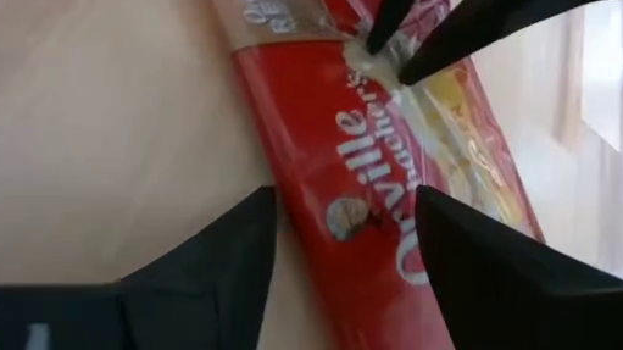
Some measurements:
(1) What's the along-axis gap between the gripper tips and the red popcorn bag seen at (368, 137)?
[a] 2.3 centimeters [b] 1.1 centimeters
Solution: b
